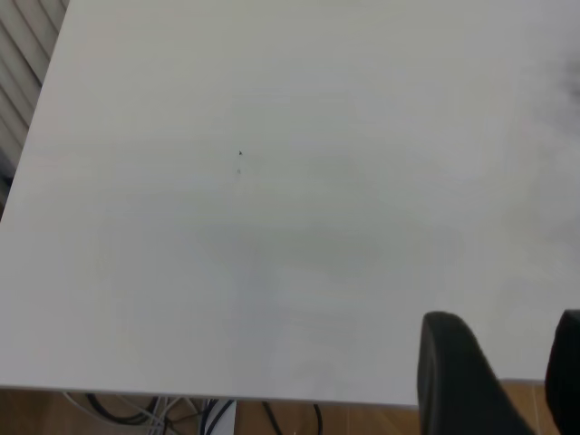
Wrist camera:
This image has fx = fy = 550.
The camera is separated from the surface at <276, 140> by 22.0in.
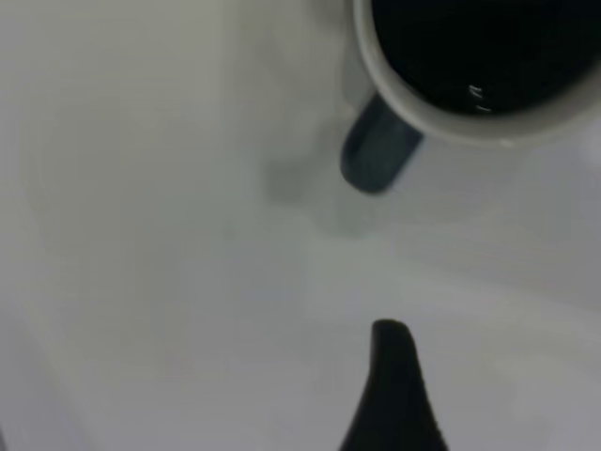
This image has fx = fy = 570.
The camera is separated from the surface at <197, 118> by 11.4in.
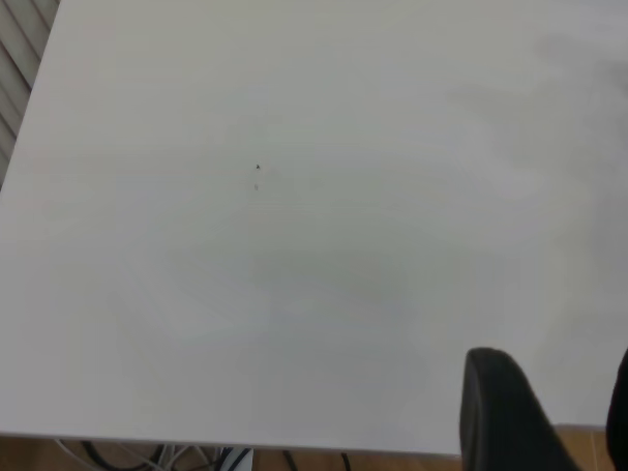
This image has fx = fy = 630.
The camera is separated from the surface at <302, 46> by 24.4in.
